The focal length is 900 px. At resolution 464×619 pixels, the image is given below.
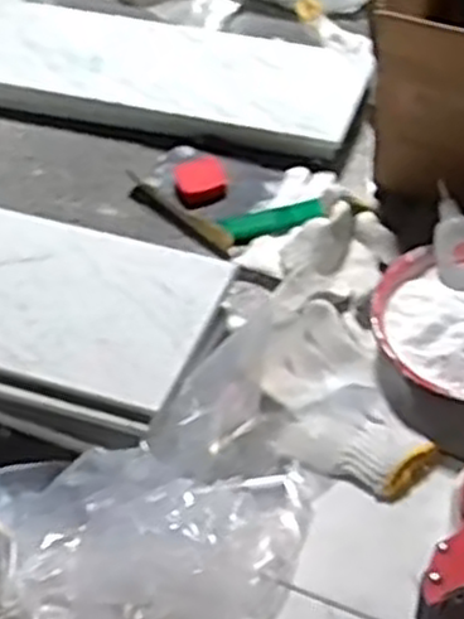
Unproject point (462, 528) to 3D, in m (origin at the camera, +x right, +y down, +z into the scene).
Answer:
(0.153, 0.145, 0.590)

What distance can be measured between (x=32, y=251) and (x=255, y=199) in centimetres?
23.8

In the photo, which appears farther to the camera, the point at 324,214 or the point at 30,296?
the point at 324,214

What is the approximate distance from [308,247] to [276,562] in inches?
11.65

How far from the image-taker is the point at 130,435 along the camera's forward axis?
2.221ft

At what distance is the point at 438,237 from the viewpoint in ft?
2.470

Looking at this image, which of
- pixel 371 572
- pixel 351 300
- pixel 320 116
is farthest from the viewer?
pixel 320 116

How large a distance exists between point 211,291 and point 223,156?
266 millimetres

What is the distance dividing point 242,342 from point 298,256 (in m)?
0.118

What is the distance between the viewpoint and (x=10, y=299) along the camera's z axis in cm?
75.7

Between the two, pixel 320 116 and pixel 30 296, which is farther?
pixel 320 116

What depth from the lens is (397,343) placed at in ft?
2.347

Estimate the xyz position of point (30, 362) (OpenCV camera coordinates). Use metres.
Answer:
(-0.151, 0.039, 0.711)

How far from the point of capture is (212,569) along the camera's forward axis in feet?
2.089

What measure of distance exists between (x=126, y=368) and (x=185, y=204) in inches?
10.85

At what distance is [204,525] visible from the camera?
1.806ft

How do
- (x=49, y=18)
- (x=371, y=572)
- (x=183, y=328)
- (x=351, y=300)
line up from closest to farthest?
1. (x=371, y=572)
2. (x=183, y=328)
3. (x=351, y=300)
4. (x=49, y=18)

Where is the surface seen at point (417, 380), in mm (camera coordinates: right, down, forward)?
(145, 55, 691)

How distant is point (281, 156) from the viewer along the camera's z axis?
941 mm

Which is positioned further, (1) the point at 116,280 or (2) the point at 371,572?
(1) the point at 116,280

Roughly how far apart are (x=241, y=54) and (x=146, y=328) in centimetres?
44.2

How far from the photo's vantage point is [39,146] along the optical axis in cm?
99.6

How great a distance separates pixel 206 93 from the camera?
98.8cm
